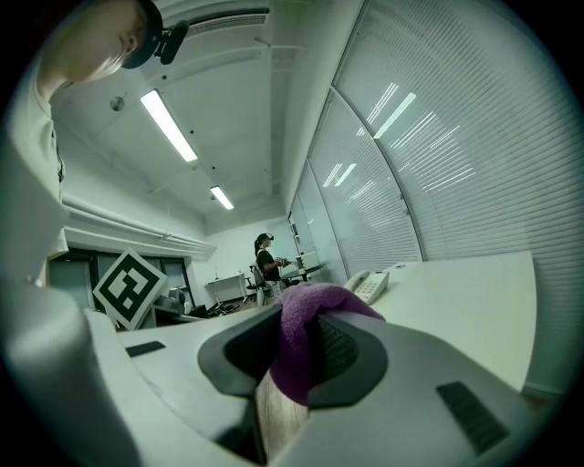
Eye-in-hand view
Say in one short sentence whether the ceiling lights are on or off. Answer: The ceiling lights are on.
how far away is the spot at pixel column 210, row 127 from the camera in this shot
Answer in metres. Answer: 1.82 m
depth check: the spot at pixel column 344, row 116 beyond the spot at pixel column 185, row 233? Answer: no
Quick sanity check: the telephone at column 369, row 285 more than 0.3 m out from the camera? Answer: yes
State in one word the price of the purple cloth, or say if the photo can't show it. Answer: Unknown
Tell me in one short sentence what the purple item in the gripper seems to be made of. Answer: It seems to be made of soft, fluffy fabric, like towelling.
